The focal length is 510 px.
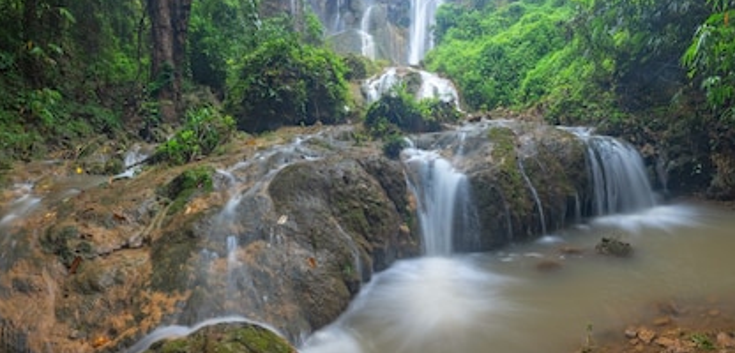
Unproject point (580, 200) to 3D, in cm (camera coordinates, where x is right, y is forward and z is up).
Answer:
(307, 779, -33)

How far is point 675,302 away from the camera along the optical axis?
4873 mm

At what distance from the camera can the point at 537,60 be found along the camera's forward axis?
15646 millimetres

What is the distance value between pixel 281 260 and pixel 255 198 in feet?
2.90

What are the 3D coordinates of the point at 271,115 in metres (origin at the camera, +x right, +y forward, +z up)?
(-2.11, 11.01, 1.33)

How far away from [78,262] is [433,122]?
24.3ft

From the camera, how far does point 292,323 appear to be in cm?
436

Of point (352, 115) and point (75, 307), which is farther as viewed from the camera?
point (352, 115)

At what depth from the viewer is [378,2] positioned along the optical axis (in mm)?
27096

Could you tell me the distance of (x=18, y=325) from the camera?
3528mm

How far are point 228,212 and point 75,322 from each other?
1.71 m

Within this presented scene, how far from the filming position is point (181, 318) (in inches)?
155

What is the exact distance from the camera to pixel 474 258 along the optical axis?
6464 mm

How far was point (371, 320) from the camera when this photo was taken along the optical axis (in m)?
4.86

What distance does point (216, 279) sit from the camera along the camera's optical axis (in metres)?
4.31

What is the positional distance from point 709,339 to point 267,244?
11.6 feet

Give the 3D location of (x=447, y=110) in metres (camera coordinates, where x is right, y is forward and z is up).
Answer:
(1.70, 11.22, 1.44)

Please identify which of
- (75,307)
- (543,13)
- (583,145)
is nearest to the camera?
(75,307)

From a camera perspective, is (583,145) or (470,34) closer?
(583,145)

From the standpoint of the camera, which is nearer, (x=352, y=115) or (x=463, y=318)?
(x=463, y=318)

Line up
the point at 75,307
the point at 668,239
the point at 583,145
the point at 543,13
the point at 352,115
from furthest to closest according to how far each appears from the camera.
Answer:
1. the point at 543,13
2. the point at 352,115
3. the point at 583,145
4. the point at 668,239
5. the point at 75,307

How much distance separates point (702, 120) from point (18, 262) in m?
9.29

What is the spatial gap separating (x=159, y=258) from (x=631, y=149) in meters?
7.71
